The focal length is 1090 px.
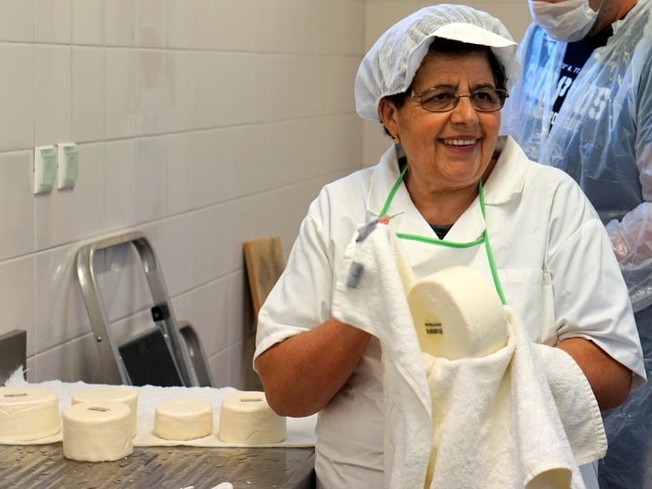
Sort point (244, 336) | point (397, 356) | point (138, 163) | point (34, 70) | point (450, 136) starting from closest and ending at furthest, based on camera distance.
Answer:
point (397, 356), point (450, 136), point (34, 70), point (138, 163), point (244, 336)

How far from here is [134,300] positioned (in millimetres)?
2902

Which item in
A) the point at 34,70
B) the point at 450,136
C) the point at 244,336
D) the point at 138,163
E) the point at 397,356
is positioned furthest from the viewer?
the point at 244,336

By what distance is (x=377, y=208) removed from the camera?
1.83 m

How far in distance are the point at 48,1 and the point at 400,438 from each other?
4.73 ft

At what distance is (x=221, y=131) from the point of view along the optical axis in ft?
11.0

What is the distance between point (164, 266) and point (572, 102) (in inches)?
47.0

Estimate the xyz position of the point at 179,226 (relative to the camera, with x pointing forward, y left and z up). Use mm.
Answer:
(3114, 420, 51)

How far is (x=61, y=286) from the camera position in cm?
253

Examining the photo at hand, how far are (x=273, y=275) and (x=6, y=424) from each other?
176 cm

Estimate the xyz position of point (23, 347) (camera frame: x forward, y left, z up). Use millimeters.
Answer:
(2355, 659, -224)

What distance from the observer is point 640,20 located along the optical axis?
2598 mm

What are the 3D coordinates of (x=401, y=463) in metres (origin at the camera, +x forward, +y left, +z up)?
(1.43, -0.10, -0.29)

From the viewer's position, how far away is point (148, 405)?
2.20 meters

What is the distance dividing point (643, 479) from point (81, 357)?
4.51 feet

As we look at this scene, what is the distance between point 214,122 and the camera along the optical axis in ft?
10.8

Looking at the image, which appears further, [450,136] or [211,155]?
[211,155]

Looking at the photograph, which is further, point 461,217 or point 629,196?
point 629,196

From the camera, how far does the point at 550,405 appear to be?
4.69 feet

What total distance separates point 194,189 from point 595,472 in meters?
1.72

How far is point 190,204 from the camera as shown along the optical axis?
10.4 ft

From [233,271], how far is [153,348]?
672 mm

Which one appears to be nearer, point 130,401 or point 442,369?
point 442,369
